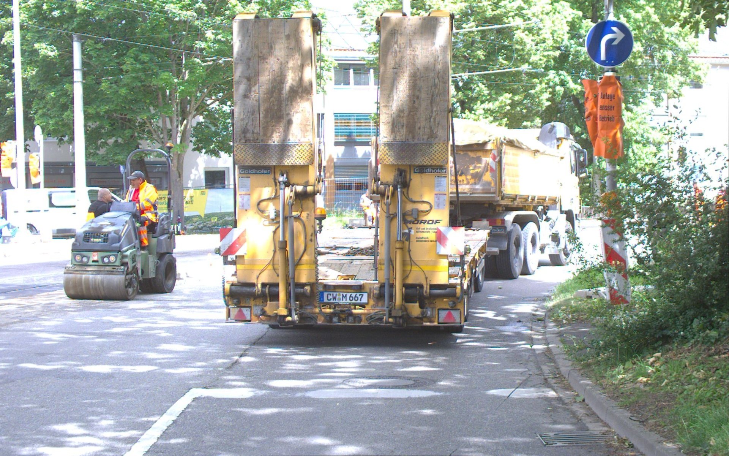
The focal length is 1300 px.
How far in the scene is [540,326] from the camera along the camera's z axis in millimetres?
16463

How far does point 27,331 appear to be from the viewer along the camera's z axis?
608 inches

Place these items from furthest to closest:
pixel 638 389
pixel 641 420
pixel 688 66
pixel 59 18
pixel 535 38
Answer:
pixel 688 66, pixel 535 38, pixel 59 18, pixel 638 389, pixel 641 420

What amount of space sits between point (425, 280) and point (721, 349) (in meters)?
3.75

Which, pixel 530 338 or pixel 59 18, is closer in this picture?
pixel 530 338

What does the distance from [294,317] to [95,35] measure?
120 feet

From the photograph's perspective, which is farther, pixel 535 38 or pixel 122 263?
pixel 535 38

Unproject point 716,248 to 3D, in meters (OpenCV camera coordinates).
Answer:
(2.73, 0.19, 10.01)

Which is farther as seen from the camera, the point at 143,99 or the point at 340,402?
the point at 143,99

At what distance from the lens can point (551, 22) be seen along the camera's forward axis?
5636 cm

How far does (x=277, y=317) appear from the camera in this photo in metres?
13.3

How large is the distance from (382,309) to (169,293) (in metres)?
8.62

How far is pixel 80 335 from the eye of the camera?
1493 centimetres

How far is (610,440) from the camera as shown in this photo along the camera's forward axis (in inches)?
335

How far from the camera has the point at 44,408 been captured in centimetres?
981

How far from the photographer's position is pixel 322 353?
44.5ft

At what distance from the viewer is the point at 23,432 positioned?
346 inches

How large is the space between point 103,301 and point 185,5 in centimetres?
2502

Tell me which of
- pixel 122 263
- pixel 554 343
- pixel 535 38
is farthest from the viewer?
pixel 535 38

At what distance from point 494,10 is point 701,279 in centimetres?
4396

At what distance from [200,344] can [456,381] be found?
3.83 meters

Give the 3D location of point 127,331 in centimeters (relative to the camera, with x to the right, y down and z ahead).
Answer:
(-281, 128, 1557)

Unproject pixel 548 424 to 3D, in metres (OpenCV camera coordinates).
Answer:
(1.31, 1.40, 9.14)
